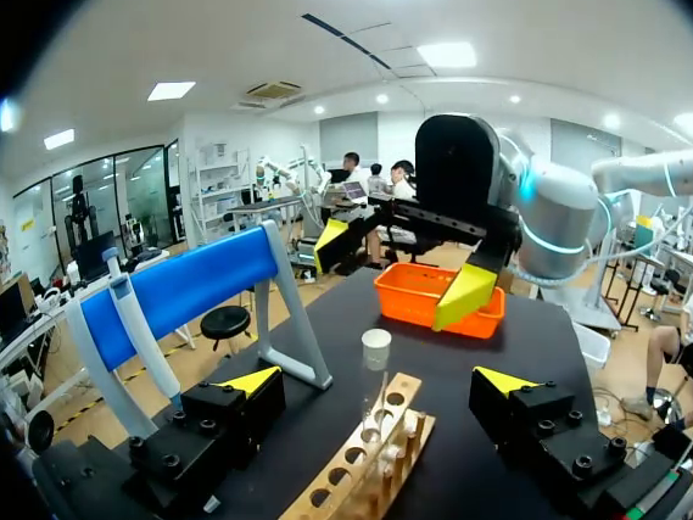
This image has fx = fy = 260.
In the comparison between the point at <353, 186> and the point at <389, 152>, the closer to the camera is the point at <353, 186>.
In the comparison between the point at <238, 373> and the point at <183, 173>, the closer to the camera is the point at <238, 373>.
In the comparison between the point at <230, 166> and the point at <262, 465>, the closer to the camera is the point at <262, 465>.
The point at <314, 235> is at a depth of 3.14m.
